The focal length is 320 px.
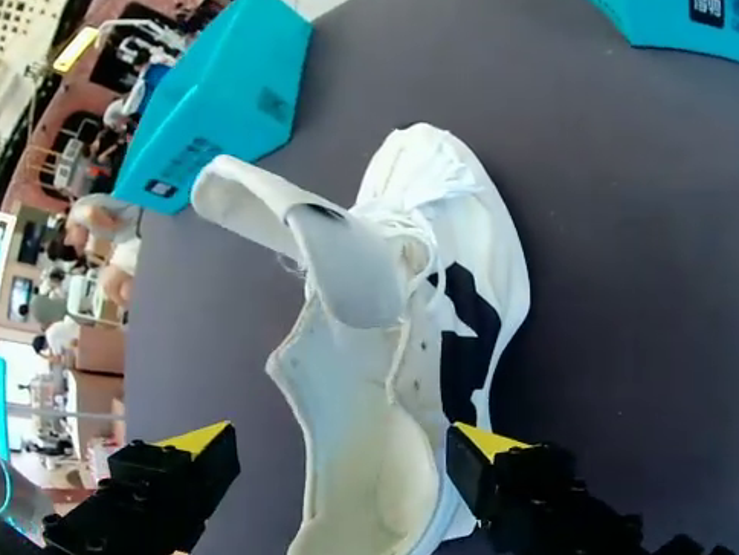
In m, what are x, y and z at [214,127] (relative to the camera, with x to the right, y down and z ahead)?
(-0.184, -0.189, 0.332)

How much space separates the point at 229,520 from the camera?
292mm

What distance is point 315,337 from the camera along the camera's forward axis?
0.468 feet

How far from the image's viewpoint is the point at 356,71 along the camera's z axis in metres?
0.340

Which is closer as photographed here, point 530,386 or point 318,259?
point 318,259

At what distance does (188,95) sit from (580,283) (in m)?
0.399

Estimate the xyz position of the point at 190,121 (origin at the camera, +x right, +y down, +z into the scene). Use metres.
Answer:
(-0.209, -0.195, 0.312)

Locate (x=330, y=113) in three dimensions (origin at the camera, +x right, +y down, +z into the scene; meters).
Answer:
(-0.042, -0.194, 0.344)

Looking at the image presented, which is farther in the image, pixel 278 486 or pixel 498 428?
pixel 278 486

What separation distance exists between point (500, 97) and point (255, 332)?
335 millimetres

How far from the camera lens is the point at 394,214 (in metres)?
0.154

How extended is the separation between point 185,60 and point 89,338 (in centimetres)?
258.3

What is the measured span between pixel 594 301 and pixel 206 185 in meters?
0.211

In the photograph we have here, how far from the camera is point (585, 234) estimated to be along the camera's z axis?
177 mm

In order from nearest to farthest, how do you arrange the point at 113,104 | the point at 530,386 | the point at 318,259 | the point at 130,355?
the point at 318,259 < the point at 530,386 < the point at 130,355 < the point at 113,104

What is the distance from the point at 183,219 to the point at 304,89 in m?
0.323

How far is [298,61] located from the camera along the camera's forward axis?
0.401 m

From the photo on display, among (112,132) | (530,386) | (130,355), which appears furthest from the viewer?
(112,132)

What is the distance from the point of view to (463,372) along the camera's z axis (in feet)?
0.468

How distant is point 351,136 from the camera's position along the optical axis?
0.313 metres

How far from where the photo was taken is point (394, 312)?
110mm

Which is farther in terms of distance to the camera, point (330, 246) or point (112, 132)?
point (112, 132)

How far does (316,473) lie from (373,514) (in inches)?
1.49
